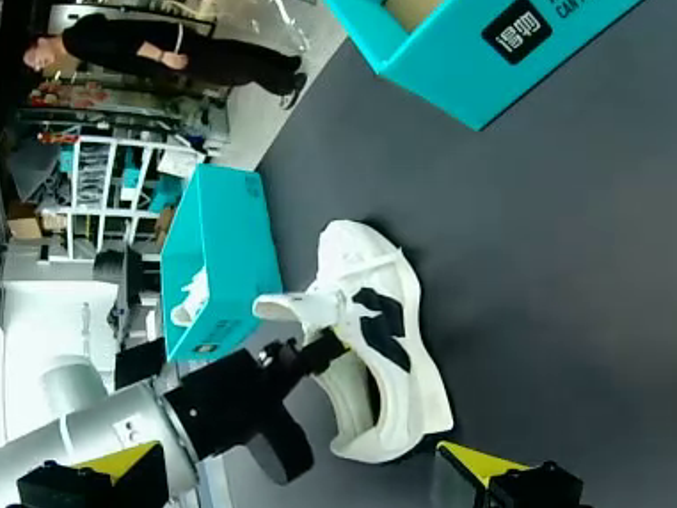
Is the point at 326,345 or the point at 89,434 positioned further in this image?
the point at 326,345

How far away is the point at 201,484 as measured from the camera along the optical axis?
1098 mm

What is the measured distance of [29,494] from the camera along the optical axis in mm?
47

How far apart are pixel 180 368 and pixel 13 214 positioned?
4100 mm

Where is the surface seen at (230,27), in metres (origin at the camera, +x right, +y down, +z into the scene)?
(-1.203, -2.810, 3.806)

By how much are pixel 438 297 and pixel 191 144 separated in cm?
347.4

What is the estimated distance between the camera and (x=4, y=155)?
2917 mm

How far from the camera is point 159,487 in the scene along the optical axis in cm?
8.9

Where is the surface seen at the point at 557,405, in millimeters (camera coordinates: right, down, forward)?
(192, 121, 263)

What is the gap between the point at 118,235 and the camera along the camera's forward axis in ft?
14.481

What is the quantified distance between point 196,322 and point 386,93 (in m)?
0.488

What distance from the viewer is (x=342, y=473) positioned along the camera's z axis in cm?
47.1

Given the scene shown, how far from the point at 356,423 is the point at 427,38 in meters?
0.363

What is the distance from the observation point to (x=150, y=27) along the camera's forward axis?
1.548 metres

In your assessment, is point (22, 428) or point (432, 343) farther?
point (22, 428)

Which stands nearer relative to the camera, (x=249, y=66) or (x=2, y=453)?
(x=2, y=453)

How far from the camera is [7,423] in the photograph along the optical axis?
2.872 meters

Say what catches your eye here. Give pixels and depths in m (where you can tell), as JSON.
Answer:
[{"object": "shoebox", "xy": [496, 9]}, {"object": "shoe", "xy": [390, 357], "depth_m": 0.353}]
